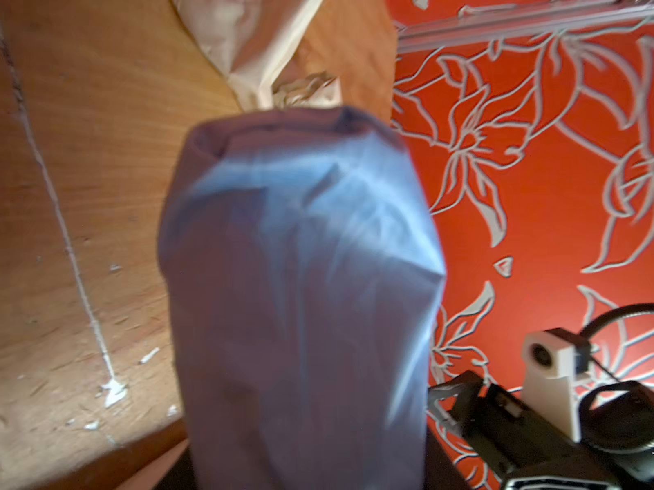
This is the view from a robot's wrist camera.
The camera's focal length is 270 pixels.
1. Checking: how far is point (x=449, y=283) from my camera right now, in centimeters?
66.5 cm.
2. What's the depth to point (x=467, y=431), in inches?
13.3 in.
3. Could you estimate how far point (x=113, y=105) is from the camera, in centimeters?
11.8 cm.
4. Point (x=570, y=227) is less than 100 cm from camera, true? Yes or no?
Yes.
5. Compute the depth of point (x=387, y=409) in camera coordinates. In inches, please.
2.5 in.
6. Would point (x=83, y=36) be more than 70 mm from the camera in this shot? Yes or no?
Yes.
